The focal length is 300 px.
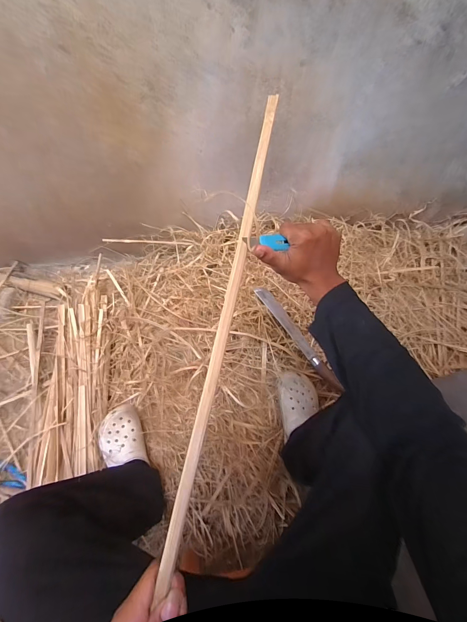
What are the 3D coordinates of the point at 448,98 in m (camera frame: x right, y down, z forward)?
(0.468, -0.462, 0.642)

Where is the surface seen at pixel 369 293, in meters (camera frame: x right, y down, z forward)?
(0.420, -0.053, 0.911)

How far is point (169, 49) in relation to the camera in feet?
1.734

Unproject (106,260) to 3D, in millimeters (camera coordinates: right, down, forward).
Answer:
(-450, -178, 1043)

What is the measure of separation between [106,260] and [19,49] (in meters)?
0.605

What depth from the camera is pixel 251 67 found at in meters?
0.565

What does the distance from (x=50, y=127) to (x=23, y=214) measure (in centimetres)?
34.0

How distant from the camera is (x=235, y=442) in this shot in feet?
2.546

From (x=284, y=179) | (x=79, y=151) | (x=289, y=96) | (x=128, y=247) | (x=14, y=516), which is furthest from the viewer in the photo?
(x=128, y=247)

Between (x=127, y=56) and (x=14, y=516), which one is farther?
(x=127, y=56)

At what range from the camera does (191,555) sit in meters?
0.674

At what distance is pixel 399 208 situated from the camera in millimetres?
935

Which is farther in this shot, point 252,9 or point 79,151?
point 79,151

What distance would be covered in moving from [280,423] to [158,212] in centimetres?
72.1

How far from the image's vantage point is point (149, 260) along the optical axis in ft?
3.226

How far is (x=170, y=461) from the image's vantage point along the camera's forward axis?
0.776 meters

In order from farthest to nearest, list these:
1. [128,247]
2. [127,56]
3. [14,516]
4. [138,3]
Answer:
[128,247] > [127,56] > [138,3] > [14,516]

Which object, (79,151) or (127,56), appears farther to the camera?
(79,151)

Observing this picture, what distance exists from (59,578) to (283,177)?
89.5cm

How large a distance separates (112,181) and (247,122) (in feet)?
1.271

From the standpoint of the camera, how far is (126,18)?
0.485 meters

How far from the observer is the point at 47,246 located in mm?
1000

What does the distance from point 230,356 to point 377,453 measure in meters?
0.482
